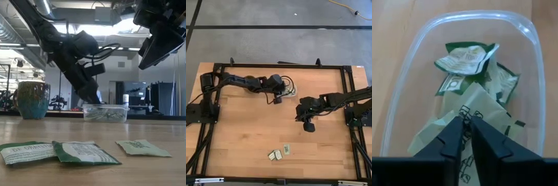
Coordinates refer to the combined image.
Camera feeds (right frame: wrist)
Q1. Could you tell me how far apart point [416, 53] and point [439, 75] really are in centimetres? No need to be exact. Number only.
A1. 4

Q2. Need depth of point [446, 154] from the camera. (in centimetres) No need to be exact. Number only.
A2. 6

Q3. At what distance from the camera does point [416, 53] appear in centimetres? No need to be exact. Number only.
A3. 18

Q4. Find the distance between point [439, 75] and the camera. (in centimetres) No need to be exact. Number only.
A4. 16

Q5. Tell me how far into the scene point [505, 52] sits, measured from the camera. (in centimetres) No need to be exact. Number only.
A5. 16

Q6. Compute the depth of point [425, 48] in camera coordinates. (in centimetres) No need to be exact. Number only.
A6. 18

